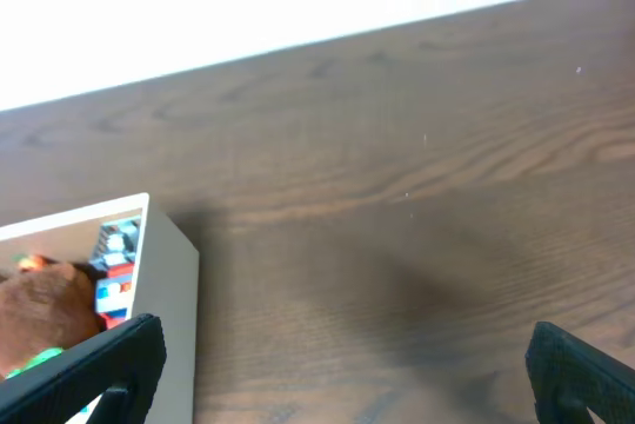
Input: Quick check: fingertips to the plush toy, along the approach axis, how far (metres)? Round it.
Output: 0.16m
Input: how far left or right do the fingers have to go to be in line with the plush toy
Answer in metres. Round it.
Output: Left: 0.24m
